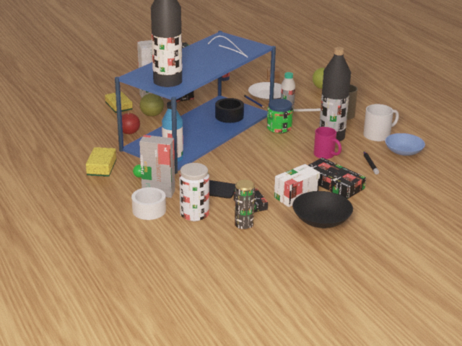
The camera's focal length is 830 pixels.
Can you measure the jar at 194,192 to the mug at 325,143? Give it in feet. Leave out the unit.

1.8

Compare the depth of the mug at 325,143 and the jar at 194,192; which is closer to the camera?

jar

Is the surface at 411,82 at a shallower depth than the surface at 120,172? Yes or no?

No.

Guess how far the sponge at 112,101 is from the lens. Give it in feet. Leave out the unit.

9.5

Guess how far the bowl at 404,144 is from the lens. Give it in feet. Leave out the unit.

8.9

